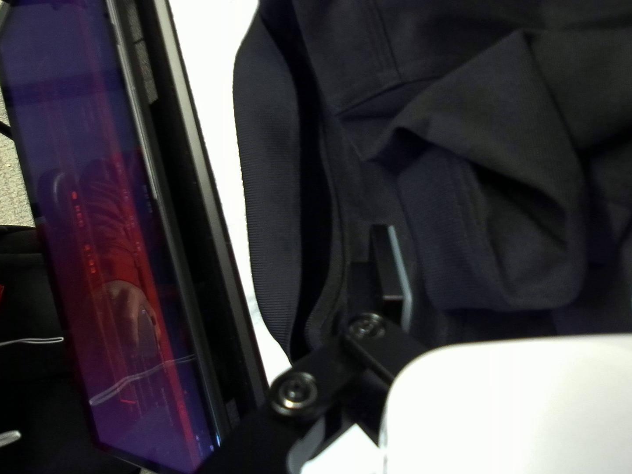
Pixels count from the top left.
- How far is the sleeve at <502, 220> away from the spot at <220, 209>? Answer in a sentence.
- A string stretched from the sleeve at <502, 220> to the spot at <220, 209> would measure 152 millimeters.
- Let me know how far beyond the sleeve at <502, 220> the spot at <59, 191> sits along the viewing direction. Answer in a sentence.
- The depth gap between the sleeve at <502, 220> and the farther spot at <59, 191> is 176 millimeters.
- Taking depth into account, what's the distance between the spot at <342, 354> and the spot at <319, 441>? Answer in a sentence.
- A straight line from the spot at <342, 354> to the spot at <319, 441> would be 19 millimeters long.
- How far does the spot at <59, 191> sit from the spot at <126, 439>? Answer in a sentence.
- A straight line from the spot at <126, 439> to the spot at <59, 191> would be 190 millimeters long.
